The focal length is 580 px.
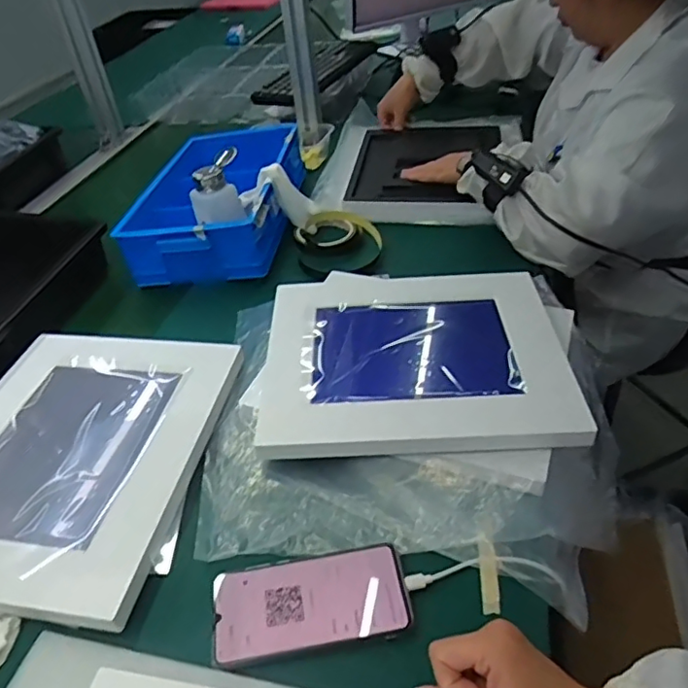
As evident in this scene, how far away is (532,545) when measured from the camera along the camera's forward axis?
0.465 metres

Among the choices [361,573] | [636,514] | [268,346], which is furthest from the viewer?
[636,514]

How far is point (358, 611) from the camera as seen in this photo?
435 mm

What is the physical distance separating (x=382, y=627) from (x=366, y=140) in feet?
2.691

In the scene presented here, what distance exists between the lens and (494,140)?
0.962 metres

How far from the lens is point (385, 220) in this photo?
2.835 ft

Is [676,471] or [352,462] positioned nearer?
[352,462]

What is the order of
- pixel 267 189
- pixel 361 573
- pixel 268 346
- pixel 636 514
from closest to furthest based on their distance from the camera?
pixel 361 573
pixel 268 346
pixel 267 189
pixel 636 514

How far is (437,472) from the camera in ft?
1.686

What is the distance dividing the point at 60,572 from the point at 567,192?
0.656m

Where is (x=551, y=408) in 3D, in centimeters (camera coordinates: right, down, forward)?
(18.7, 5.8, 52.5)

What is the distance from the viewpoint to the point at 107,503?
49.6cm

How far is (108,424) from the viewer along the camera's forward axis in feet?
1.857

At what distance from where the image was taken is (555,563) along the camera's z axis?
46.0 cm

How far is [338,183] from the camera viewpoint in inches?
35.48

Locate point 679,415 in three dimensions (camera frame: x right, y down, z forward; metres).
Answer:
(0.721, 0.153, 1.248)

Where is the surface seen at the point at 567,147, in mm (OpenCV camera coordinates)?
(328, -288, 850)

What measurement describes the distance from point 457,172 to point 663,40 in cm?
28.7

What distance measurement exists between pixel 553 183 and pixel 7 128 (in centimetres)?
93.3

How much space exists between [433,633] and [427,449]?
6.00 inches

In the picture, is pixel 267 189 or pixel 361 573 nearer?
pixel 361 573

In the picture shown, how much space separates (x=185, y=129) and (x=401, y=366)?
0.895m

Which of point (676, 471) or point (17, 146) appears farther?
point (676, 471)
